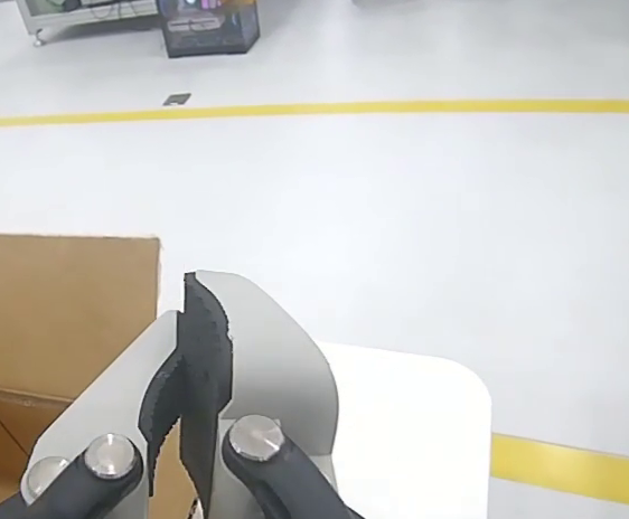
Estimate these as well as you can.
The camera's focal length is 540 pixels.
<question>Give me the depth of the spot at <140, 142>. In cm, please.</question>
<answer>223</answer>
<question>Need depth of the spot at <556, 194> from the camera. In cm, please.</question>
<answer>180</answer>
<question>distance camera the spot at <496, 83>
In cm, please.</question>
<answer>238</answer>
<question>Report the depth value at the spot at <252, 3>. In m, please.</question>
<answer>2.86</answer>
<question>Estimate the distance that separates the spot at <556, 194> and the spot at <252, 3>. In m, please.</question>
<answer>1.87</answer>
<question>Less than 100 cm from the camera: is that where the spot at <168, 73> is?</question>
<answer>No.</answer>
